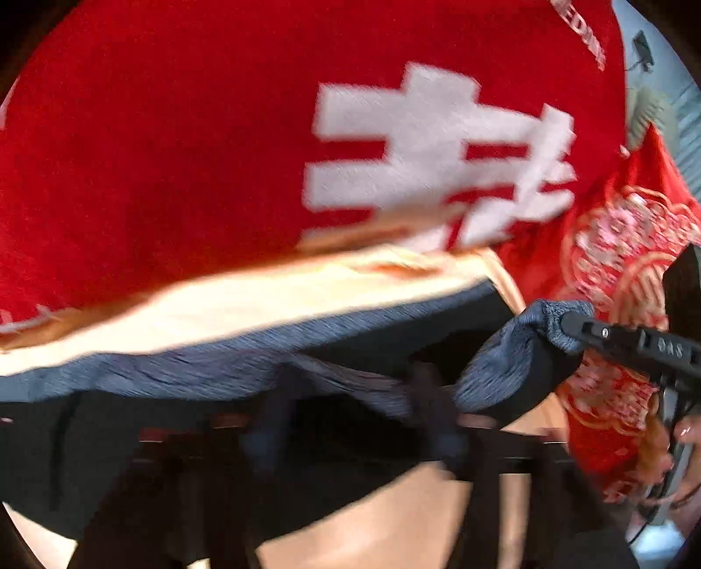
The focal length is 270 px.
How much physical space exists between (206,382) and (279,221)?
12.2 centimetres

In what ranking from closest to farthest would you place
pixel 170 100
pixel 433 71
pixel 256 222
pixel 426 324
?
pixel 170 100
pixel 433 71
pixel 256 222
pixel 426 324

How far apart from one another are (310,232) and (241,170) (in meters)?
0.065

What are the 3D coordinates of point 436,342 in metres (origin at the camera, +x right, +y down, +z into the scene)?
(0.074, 0.040, 0.230)

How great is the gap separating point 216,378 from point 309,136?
0.163 meters

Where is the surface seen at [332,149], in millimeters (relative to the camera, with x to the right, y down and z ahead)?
(-10, -72, 117)

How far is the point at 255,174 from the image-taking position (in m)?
0.115

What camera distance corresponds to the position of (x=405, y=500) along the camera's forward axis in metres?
0.171

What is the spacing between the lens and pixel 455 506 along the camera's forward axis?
172mm

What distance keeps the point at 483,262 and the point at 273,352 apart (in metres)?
0.242

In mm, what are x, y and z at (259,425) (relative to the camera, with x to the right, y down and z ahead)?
(-29, 39, 73)

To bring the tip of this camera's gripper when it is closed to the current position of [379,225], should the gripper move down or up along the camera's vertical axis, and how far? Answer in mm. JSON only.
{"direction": "up", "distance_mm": 84}

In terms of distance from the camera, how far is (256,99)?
8.3cm

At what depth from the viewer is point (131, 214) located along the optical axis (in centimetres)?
9.9

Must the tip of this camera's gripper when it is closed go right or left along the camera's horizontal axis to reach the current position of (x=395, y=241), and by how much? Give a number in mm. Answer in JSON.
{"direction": "right", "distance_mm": 35}

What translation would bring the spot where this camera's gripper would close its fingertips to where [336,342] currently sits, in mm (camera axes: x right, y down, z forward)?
(-12, 0, 76)

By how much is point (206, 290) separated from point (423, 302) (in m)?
0.182

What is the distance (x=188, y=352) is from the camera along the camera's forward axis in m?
0.171

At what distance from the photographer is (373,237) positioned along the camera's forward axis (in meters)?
0.197

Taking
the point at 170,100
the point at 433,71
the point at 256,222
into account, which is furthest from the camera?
the point at 256,222

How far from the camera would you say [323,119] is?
0.335ft

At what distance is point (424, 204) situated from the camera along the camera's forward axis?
0.565 feet

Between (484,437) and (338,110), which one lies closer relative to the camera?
(484,437)

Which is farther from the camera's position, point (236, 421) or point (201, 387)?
point (201, 387)

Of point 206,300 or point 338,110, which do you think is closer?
point 338,110

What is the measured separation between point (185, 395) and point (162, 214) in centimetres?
12.6

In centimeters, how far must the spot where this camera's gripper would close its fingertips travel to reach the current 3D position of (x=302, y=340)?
7.8
